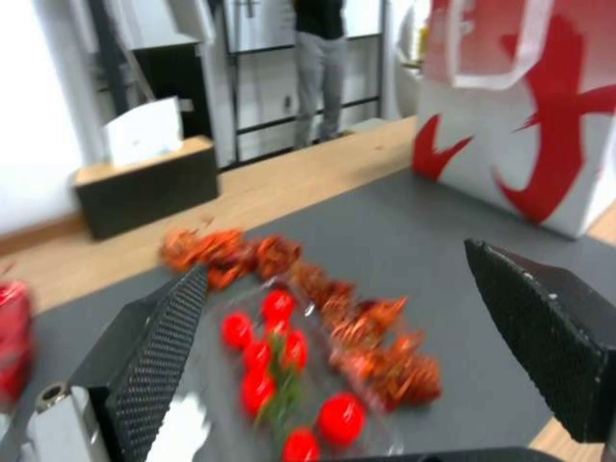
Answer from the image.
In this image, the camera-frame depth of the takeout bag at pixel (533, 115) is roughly 16.4 in.
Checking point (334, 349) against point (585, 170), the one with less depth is point (334, 349).
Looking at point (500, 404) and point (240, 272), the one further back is point (240, 272).
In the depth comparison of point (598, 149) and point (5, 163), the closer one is point (598, 149).
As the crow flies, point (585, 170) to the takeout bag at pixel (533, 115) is 3.2 in.
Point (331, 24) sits 71.7 in from the camera.
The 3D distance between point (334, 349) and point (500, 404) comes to 5.8 in.
